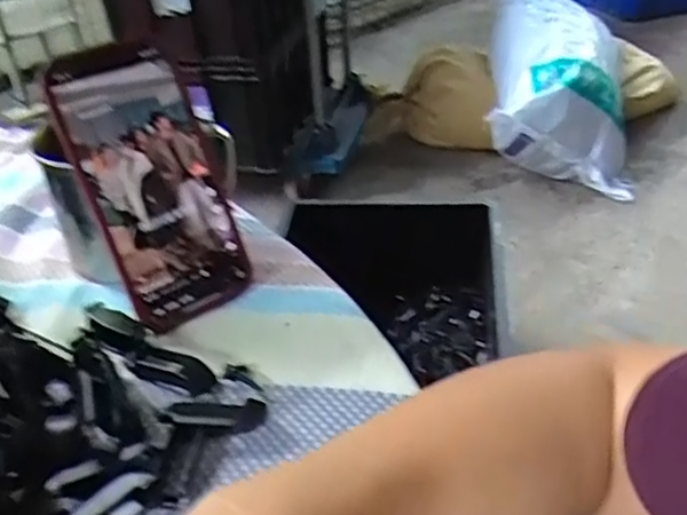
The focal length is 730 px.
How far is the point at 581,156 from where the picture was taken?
2.077 metres

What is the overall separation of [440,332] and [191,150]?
1.066 m

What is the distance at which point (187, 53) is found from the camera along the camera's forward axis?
193.0 cm

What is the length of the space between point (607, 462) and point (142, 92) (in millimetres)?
311

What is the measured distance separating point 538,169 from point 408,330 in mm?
838

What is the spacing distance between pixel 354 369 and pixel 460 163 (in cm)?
192.6

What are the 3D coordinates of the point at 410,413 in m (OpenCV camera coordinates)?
(0.027, 0.064, 0.297)

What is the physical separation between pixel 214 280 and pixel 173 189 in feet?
0.198

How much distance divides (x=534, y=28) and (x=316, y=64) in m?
0.622

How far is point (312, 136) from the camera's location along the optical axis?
2.057 m

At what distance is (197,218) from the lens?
43.7cm

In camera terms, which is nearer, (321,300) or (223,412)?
(223,412)

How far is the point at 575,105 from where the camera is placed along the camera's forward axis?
200.3 cm

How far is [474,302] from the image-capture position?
1.490 m

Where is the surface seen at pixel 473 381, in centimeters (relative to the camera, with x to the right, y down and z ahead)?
(5.7, 5.5, 32.1)

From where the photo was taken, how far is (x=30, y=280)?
48.0cm

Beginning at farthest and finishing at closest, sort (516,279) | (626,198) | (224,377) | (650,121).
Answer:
(650,121) → (626,198) → (516,279) → (224,377)

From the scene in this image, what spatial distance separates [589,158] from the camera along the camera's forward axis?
2.083 meters

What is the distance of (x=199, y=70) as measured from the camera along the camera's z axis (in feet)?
6.142

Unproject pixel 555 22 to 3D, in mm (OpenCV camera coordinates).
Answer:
(605, -670, 2075)

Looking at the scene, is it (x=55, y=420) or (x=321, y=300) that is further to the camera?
(x=321, y=300)

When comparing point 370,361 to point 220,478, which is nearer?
point 220,478

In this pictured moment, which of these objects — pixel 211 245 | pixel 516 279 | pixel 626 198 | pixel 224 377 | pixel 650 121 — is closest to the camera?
pixel 224 377
